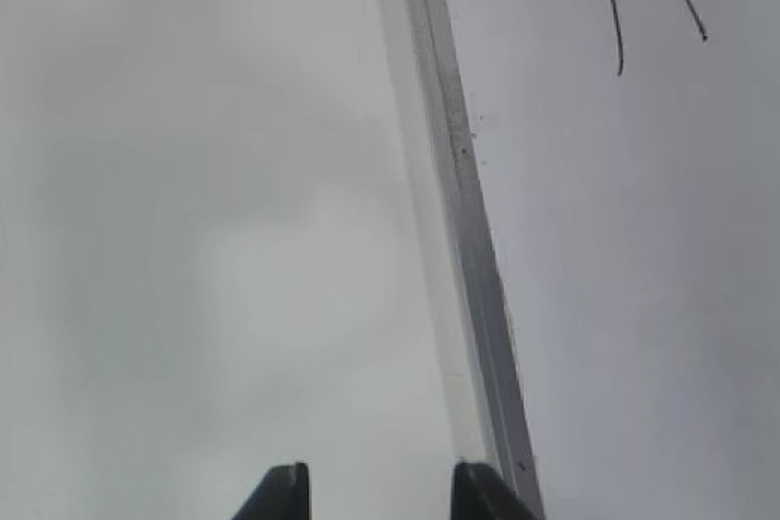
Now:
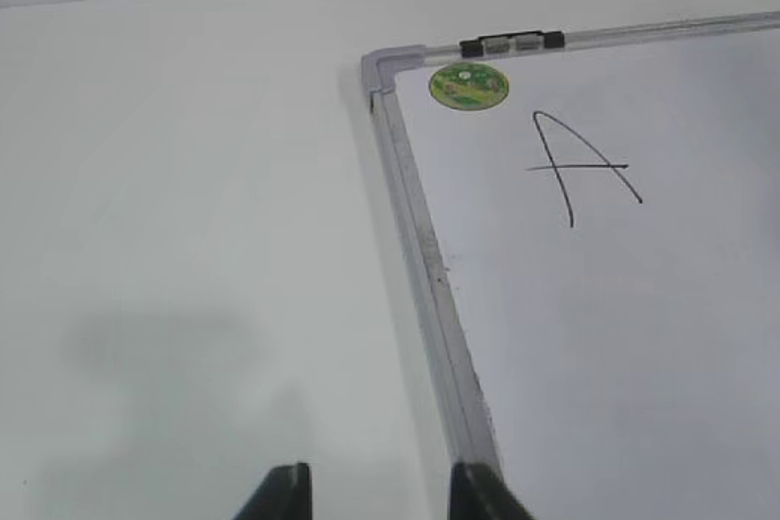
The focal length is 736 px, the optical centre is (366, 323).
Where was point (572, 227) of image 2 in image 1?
[621, 74]
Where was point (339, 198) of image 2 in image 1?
[352, 27]
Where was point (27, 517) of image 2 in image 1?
[62, 418]
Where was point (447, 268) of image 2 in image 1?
[474, 135]
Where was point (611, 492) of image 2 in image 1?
[624, 404]
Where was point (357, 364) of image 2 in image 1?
[374, 253]
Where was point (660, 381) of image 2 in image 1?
[692, 280]
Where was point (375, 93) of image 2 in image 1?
out of view
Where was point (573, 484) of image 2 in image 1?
[587, 396]
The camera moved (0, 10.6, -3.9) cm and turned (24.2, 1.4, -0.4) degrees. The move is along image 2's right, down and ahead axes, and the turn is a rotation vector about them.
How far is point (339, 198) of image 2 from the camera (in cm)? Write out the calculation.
In image 1: (352, 27)
Lens distortion: small
Corrected for the turn = (352, 27) rotated by (-24.2, -1.4, 0.4) degrees = (336, 352)
Shift in y = 352 - 198 = 154 px
Pixels from centre = 352 - 323 = 29 px
Depth = (focal length · move down - pixels from centre · move ahead) / shift = (736 · 10.6 - 29 · (-3.9)) / 154 = (7801.6 - (-113.1)) / 154 = 7914.7 / 154 = 51.4 cm
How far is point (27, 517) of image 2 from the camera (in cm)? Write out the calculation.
In image 1: (62, 418)
Lens distortion: small
Corrected for the turn = (62, 418) rotated by (-24.2, -1.4, 0.4) degrees = (-14, 776)
Shift in y = 776 - 517 = 259 px
Pixels from centre = 776 - 323 = 453 px
Depth = (focal length · move down - pixels from centre · move ahead) / shift = (736 · 10.6 - 453 · (-3.9)) / 259 = (7801.6 - (-1766.7)) / 259 = 9568.3 / 259 = 36.9 cm
